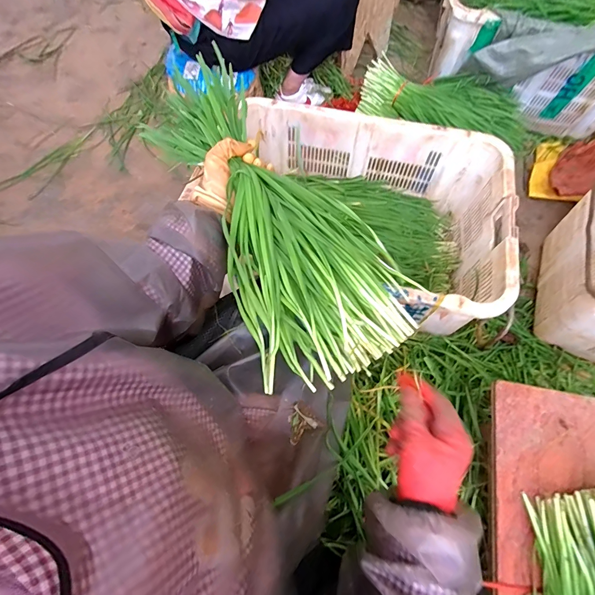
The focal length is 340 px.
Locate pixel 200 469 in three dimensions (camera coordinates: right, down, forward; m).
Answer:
(-0.079, 0.139, 0.271)

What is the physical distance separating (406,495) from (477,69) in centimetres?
125.6

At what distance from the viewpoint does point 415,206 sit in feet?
3.17

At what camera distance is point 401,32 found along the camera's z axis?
148.2cm

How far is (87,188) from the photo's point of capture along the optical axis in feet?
3.81

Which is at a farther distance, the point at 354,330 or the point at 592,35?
the point at 592,35

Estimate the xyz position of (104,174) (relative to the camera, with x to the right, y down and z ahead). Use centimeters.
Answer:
(-68.1, -43.6, 118.5)

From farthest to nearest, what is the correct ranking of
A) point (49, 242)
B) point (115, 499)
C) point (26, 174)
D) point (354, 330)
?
1. point (26, 174)
2. point (354, 330)
3. point (49, 242)
4. point (115, 499)

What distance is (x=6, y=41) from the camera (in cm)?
144.5

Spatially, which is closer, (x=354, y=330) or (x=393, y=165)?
(x=354, y=330)

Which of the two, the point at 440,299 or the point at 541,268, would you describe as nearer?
the point at 440,299

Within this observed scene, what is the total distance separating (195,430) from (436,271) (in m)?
0.73

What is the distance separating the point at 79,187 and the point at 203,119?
0.93 metres

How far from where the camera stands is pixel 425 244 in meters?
0.89

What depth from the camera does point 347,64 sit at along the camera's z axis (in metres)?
1.28

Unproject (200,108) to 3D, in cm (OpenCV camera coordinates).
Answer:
(-13.7, -26.5, 47.2)

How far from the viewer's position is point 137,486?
0.715ft

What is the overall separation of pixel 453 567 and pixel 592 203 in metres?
0.97

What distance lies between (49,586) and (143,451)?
8.7cm

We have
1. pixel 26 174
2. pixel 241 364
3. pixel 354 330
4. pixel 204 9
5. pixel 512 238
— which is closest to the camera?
pixel 354 330

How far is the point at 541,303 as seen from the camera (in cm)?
96.5

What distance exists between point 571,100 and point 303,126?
3.163 ft

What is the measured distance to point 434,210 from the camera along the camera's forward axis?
975 millimetres
